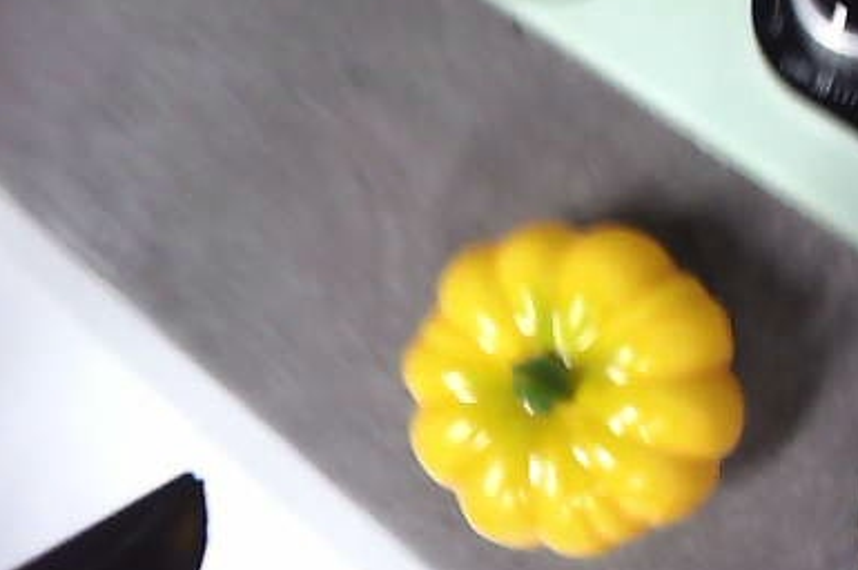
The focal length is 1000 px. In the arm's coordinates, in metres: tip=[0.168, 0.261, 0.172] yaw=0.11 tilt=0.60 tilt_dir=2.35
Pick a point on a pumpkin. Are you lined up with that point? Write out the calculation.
Pumpkin: pixel (576, 386)
Going straight down, the gripper lands at: (716, 438)
Error right in the image ≈ -0.030 m
Error up in the image ≈ 0.010 m
Image right, in the arm's axes = (cos(yaw), sin(yaw)) = (cos(0.11), sin(0.11)) = (0.994, 0.110)
Image up, in the arm's axes = (-sin(yaw), cos(yaw)) = (-0.110, 0.994)
Move = error right · image right + error up · image up = -0.030 · (0.994, 0.110) + 0.010 · (-0.110, 0.994) = (-0.031, 0.007) m
Target = tip + move = (0.168, 0.261) + (-0.031, 0.007) = (0.137, 0.268) m
Length of the move = √((-0.031)² + 0.007²) = 0.032 m
Lined up (within 0.02 m)? 0.032 ≥ 0.02, so no
